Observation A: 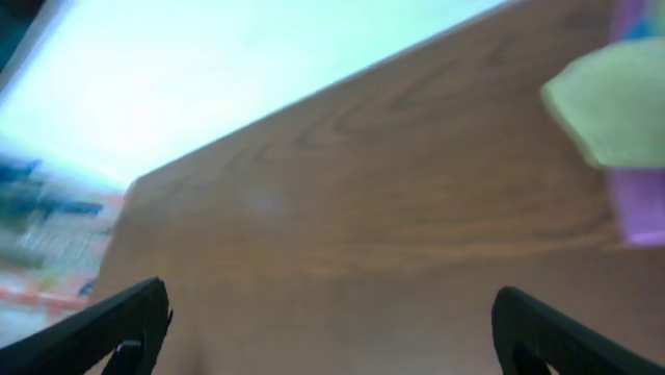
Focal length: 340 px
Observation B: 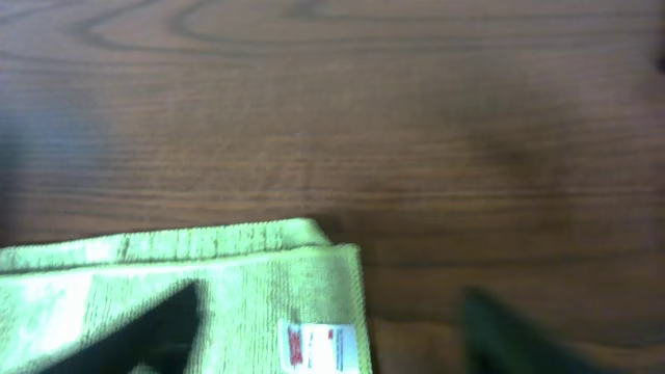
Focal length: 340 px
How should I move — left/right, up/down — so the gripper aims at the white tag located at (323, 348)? Left 0 centimetres / down 7 centimetres.
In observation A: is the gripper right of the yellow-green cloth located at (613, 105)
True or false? False.
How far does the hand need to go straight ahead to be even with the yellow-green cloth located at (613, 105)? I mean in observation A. 25 centimetres.
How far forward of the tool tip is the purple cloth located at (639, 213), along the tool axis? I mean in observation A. 16 centimetres.
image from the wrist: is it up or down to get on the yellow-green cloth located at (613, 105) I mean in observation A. Up.
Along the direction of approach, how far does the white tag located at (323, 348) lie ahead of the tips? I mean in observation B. 4 centimetres.
